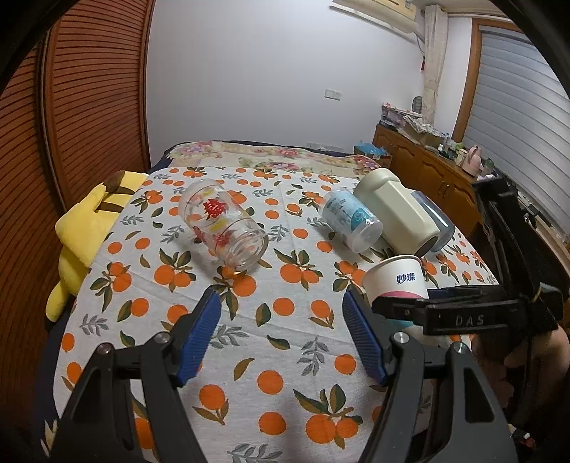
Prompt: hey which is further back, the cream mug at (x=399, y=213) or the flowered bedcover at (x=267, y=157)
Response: flowered bedcover

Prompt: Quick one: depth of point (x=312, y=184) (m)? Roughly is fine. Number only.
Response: 0.4

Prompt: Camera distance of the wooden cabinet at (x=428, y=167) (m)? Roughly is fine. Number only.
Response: 1.4

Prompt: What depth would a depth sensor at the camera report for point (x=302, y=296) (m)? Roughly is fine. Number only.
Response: 0.2

